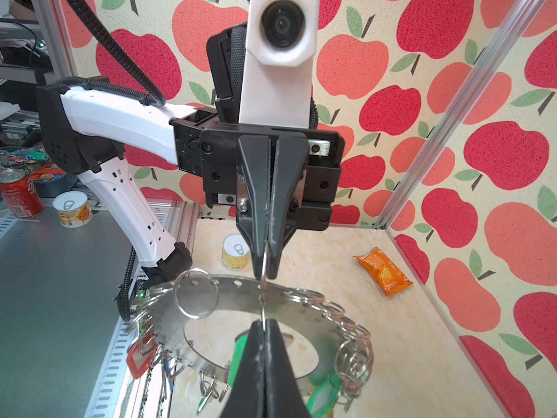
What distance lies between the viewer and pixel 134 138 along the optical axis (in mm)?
280

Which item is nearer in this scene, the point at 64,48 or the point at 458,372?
the point at 64,48

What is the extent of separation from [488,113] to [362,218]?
1.576 ft

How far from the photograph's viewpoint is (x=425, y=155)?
0.794 m

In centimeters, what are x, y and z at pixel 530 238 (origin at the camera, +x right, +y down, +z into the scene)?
(56.3, 6.1, 56.8)

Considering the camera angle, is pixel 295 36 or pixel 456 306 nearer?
pixel 295 36

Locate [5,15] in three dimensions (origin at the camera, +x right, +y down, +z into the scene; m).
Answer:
(-0.658, -0.435, 0.503)

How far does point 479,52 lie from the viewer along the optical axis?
2.082ft

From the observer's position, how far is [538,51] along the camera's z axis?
564 mm

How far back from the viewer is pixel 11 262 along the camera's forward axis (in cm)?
51.1

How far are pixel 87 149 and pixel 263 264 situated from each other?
1.207 feet

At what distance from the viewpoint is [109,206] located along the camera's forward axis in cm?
37.9

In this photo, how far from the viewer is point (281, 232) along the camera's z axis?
113 mm

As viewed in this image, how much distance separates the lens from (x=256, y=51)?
0.122m

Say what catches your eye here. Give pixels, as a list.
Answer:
- keyring (233,299)

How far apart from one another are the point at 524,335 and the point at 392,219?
1.493 feet

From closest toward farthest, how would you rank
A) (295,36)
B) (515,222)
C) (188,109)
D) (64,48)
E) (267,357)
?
(267,357)
(295,36)
(188,109)
(64,48)
(515,222)

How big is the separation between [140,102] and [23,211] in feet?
1.988
